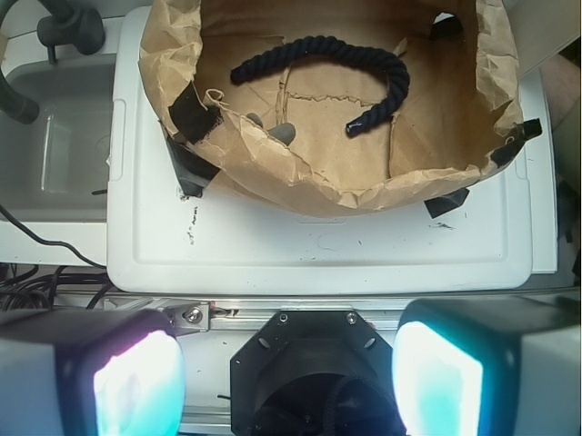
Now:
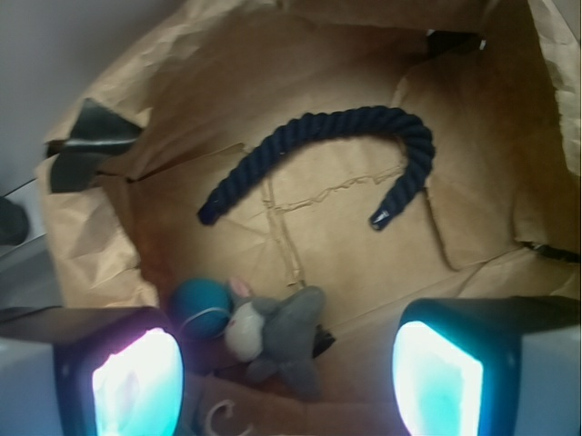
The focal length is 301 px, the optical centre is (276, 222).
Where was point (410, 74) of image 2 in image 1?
[411, 39]
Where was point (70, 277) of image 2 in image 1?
[160, 15]
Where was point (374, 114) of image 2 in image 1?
[376, 52]
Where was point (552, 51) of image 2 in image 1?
[480, 10]
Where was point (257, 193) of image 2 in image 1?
[277, 77]
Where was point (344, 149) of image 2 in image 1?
[348, 74]
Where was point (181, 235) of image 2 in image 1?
[213, 84]
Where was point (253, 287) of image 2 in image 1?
hidden
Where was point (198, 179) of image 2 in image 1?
[242, 52]
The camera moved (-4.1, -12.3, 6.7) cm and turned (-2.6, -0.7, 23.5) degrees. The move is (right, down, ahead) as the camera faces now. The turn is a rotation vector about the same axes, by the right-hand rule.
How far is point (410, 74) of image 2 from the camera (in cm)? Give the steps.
Match in image 1: (411, 39)
Lens distortion: too large to triangulate
Depth by eye ~ 20.1 cm
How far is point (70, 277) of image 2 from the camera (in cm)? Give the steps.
Match in image 1: (160, 15)
Lens distortion: too large to triangulate
Depth by eye ~ 11.3 cm
